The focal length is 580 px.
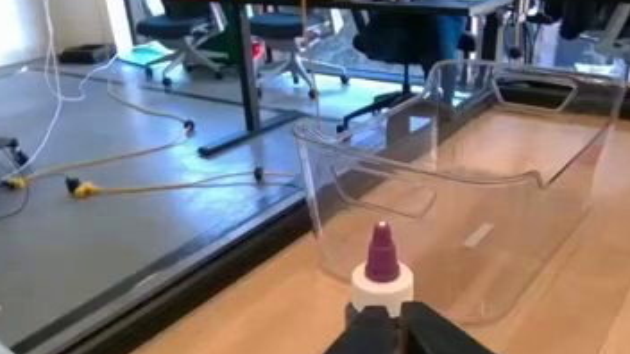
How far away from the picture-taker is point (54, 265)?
206.4 cm

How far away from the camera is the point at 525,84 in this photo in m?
0.78

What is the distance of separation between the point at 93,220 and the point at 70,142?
102.4 centimetres

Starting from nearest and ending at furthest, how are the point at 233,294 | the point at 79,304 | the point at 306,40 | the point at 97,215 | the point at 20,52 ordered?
the point at 233,294 → the point at 79,304 → the point at 97,215 → the point at 306,40 → the point at 20,52

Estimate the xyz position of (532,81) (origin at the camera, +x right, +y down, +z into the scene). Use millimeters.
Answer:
(294, -128, 791)

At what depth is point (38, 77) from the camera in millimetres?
4516

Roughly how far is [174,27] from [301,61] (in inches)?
36.27

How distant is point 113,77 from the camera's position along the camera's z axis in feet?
14.76

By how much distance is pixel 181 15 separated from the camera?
4.13 metres

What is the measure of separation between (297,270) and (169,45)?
13.292ft

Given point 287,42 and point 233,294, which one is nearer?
point 233,294

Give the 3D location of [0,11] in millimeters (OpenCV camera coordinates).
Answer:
(-2308, -1207, 4413)

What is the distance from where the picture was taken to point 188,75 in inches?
171.67

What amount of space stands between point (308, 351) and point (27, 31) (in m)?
4.93

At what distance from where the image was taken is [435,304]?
37.1 cm

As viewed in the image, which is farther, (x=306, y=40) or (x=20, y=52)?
(x=20, y=52)

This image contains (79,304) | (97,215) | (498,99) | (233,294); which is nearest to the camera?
(233,294)

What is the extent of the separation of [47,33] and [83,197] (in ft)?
8.81

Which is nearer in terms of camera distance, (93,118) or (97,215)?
(97,215)

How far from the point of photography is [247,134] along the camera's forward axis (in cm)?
311.6

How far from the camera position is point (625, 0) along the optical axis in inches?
37.43

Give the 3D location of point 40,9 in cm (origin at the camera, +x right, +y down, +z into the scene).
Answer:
(-212.2, -128.3, 463.9)

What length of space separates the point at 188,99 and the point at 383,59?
161.5cm
